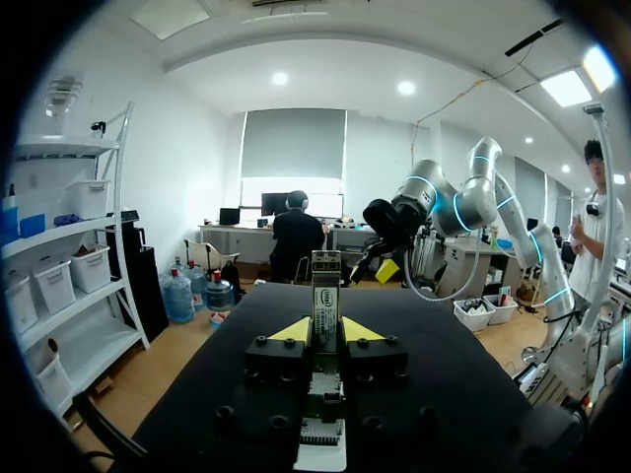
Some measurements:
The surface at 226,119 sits 2.73 m from the camera.
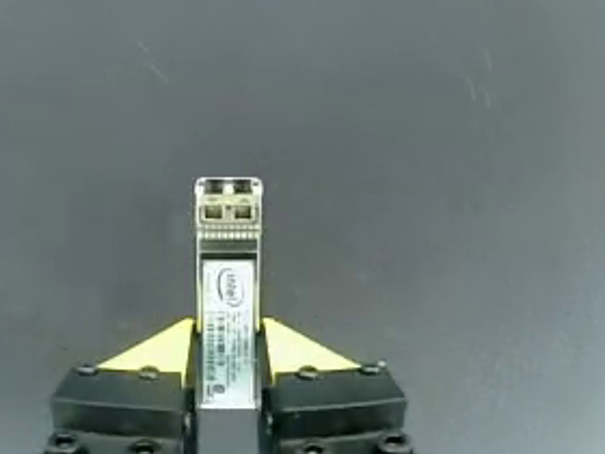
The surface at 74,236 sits 0.11 m from the camera.
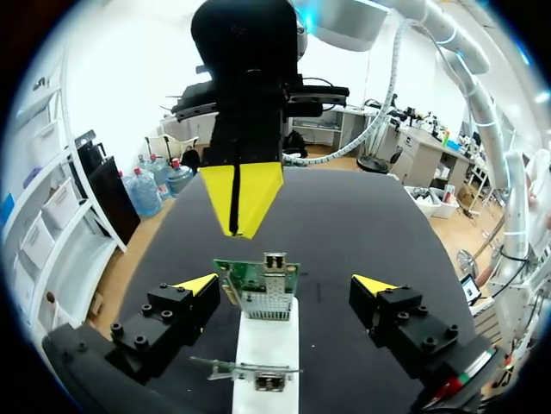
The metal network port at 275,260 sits 0.13 m from the camera.
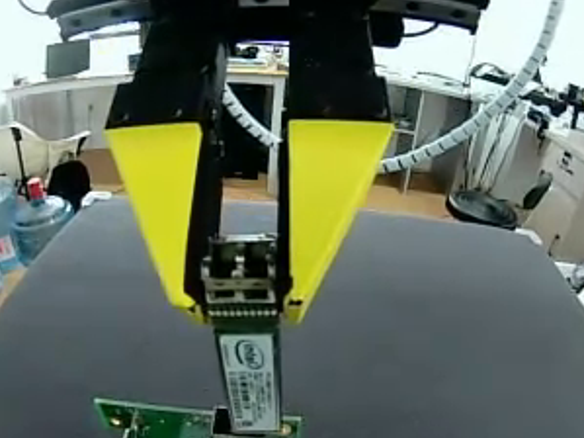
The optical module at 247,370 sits 0.10 m from the camera.
